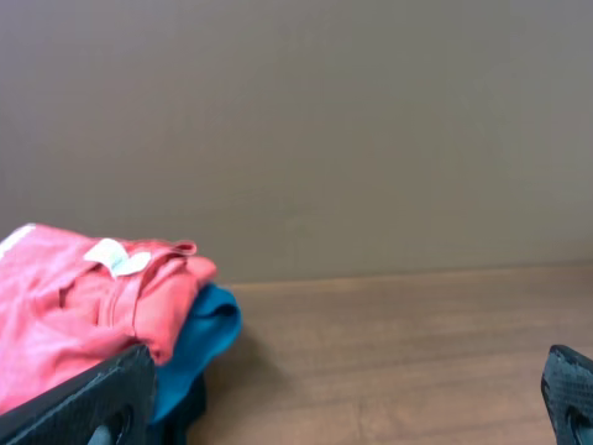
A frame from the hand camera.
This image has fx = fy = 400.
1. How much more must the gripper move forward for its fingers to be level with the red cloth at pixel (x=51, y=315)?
Roughly 16.4 cm
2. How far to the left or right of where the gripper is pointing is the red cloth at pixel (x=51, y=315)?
Left: 22.5 cm
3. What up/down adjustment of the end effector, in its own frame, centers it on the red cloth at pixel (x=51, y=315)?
Down: 12.0 cm
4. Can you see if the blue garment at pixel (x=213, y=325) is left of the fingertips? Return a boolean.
True
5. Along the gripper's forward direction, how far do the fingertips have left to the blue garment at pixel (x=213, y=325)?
Roughly 21.9 cm
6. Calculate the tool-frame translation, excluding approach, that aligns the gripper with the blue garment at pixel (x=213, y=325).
Left: 12.9 cm, down: 17.5 cm
